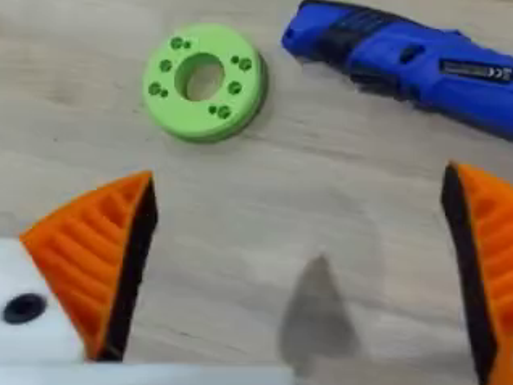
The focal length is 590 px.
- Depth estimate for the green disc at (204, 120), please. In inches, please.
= 16.2
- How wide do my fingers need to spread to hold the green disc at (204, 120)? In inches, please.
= 3.4
